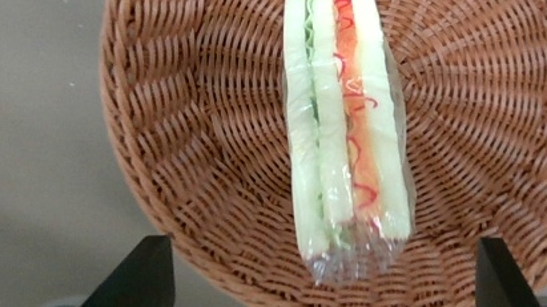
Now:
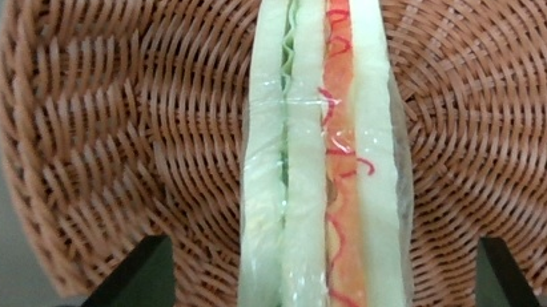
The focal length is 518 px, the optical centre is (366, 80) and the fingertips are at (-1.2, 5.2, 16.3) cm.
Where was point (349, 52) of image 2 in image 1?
[353, 26]
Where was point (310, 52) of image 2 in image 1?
[325, 29]
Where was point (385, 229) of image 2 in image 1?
[387, 140]
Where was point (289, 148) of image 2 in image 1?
[316, 95]
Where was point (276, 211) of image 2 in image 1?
[312, 135]
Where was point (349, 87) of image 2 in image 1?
[355, 49]
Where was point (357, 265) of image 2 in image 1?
[370, 164]
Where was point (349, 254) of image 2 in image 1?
[364, 158]
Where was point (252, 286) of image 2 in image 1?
[301, 183]
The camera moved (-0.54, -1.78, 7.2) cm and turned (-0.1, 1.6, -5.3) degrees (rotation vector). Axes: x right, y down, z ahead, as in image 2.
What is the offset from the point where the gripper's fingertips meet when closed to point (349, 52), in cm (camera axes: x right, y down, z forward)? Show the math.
Match in image 1: (353, 26)
Lens distortion: small
With the camera's turn undone = (353, 26) rotated by (0.1, -1.6, 5.3) degrees = (344, 23)
Shift in y = 23 - 52 = -29 px
Pixels from centre = 23 - 80 = -57 px
Depth = (focal length * move down - pixels from centre * move ahead) / shift = (518 * (-1.78) - (-57) * 7.2) / (-29) = (-922.04 - (-410.4)) / (-29) = -511.64 / (-29) = 17.6 cm
Right of the camera = (x - centre x) * depth / focal length = (349 - 366) * 17.6 / 518 = -0.6 cm
Down from the camera = (y - centre y) * depth / focal length = (52 - 80) * 17.6 / 518 = -1.0 cm
Offset = (right, down, depth) - fingertips = (-0.6, -1.0, 17.6) - (-1.2, 5.2, 16.3) = (0.6, -6.2, 1.3) cm
Is that point where the fingertips would close? no
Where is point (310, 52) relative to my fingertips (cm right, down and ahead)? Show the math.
Match in image 1: (325, 29)
Lens distortion: small
With the camera's turn undone = (325, 29) rotated by (0.1, -1.6, 5.3) degrees = (315, 24)
Shift in y = 24 - 52 = -28 px
Pixels from centre = 24 - 80 = -56 px
Depth = (focal length * move down - pixels from centre * move ahead) / shift = (518 * (-1.78) - (-56) * 7.2) / (-28) = (-922.04 - (-403.2)) / (-28) = -518.84 / (-28) = 18.5 cm
Right of the camera = (x - centre x) * depth / focal length = (310 - 366) * 18.5 / 518 = -2.0 cm
Down from the camera = (y - centre y) * depth / focal length = (52 - 80) * 18.5 / 518 = -1.0 cm
Offset = (right, down, depth) - fingertips = (-2.0, -1.0, 18.5) - (-1.2, 5.2, 16.3) = (-0.8, -6.2, 2.2) cm
Is that point where the fingertips would close? no
